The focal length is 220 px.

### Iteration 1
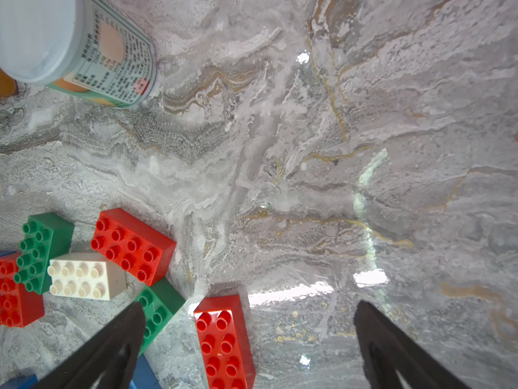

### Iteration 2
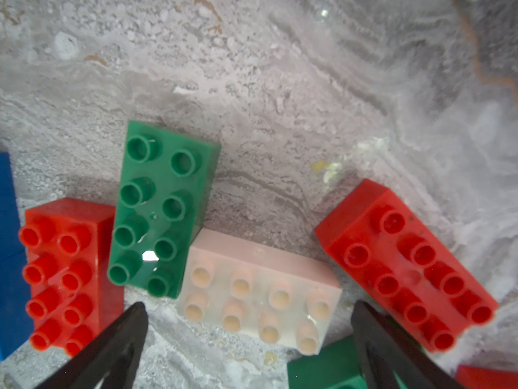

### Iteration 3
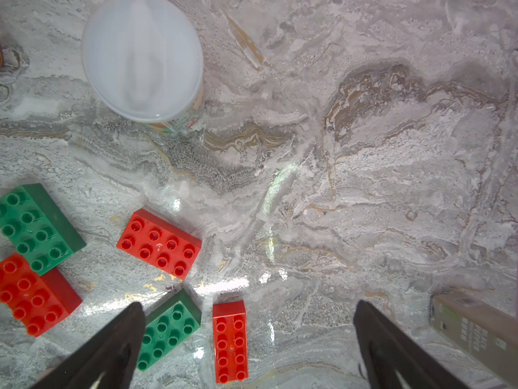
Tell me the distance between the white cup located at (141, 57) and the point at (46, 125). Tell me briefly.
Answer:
~12.6 cm
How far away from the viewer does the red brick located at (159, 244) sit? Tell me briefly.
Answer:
Maybe 18.5 cm.
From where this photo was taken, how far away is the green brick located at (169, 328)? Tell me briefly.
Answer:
Approximately 19.5 cm.
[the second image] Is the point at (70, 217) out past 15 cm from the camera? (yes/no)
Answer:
no
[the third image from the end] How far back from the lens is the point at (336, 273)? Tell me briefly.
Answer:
Around 15.9 cm.
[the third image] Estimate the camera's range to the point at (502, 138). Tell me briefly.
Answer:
The camera is 26.8 cm from the point at (502, 138).
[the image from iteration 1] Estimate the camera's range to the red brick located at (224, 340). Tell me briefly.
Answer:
15.6 cm, roughly.
